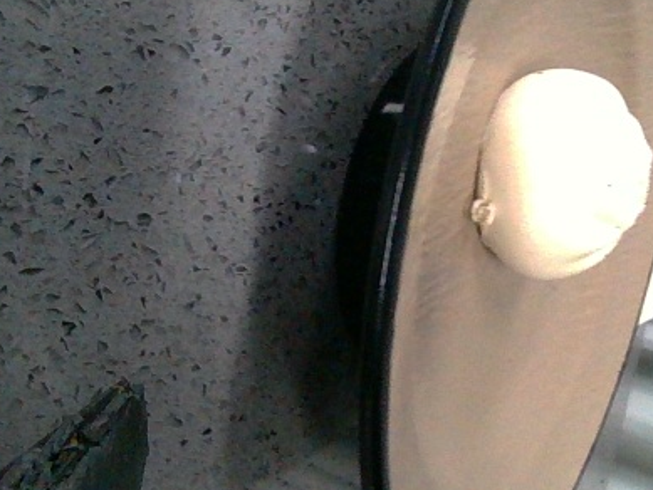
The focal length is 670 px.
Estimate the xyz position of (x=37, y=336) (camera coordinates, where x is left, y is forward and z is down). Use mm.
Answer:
(47, 111, 15)

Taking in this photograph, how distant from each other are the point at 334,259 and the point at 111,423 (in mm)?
93

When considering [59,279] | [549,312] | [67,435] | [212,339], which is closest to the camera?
[67,435]

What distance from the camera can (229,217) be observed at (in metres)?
0.140

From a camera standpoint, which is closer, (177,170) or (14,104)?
(14,104)

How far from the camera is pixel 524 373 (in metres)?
0.238

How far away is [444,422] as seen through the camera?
190mm

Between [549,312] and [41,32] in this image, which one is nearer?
[41,32]

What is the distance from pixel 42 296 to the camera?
0.110 meters

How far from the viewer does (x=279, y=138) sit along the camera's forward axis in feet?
0.485

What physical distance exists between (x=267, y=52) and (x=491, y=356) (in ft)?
0.431

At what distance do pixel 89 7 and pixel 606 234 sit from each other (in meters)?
0.131

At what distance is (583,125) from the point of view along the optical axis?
164 mm

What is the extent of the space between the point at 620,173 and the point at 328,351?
0.088 metres

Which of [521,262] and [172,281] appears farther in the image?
[521,262]

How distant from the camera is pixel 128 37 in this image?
11.3cm

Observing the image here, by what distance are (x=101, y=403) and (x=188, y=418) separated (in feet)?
0.174

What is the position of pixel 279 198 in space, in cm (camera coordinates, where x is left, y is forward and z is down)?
(1.1, 15.2, -1.0)

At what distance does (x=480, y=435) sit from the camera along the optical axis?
0.210 meters

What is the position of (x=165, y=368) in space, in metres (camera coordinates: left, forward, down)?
(0.032, 0.135, 0.025)

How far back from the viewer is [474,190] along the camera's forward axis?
0.582 ft

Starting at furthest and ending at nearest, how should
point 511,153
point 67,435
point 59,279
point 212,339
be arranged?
point 511,153, point 212,339, point 59,279, point 67,435

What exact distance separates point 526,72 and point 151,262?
122mm
